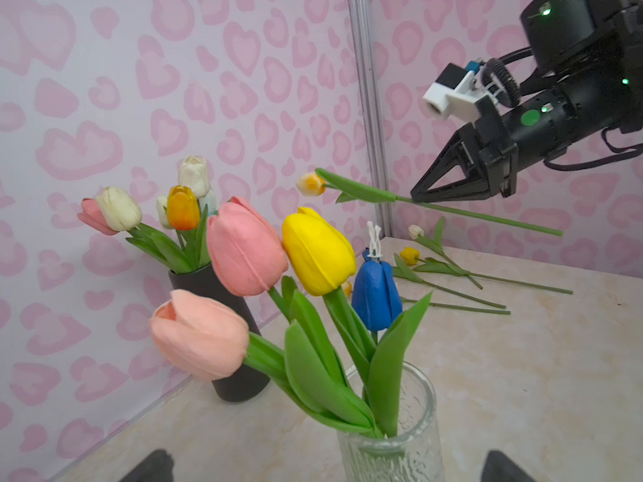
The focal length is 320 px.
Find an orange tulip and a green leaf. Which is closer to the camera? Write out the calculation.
Orange tulip: at (182, 213), depth ≈ 33.2 cm
Green leaf: at (385, 373), depth ≈ 18.4 cm
Depths: 18.4 < 33.2
Closer to the camera: green leaf
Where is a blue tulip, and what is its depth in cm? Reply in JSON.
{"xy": [375, 297], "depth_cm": 20.0}
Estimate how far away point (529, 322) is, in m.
0.504
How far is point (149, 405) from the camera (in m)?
0.563
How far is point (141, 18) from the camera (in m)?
0.461
